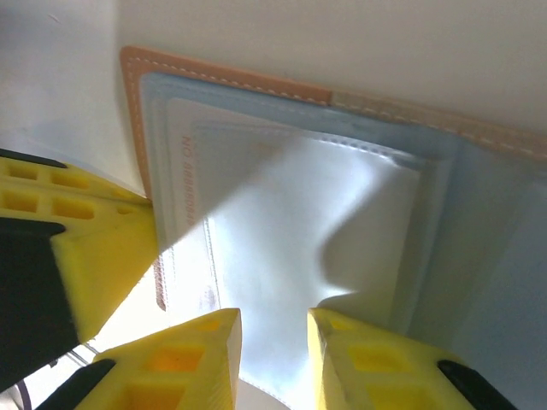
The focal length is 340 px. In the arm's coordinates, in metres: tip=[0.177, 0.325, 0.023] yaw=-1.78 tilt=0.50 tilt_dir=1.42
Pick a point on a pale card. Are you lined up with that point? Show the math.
Pale card: pixel (192, 184)
Where the gripper would land: (283, 315)
Offset right in the image: about -0.029 m
Offset up in the image: about 0.036 m
Image right, in the arm's axes = (cos(yaw), sin(yaw)) = (cos(-1.78), sin(-1.78)) = (-0.208, -0.978)
Image up, in the arm's axes = (-sin(yaw), cos(yaw)) = (0.978, -0.208)
Move = offset right * image right + offset up * image up = -0.029 * (-0.208, -0.978) + 0.036 * (0.978, -0.208) = (0.041, 0.021) m
New position = tip + move = (0.177, 0.325) + (0.041, 0.021) = (0.218, 0.346) m
Length of the move = sqrt(0.041^2 + 0.021^2) = 0.046 m
Lined up (within 0.02 m)? 0.046 >= 0.02, so no
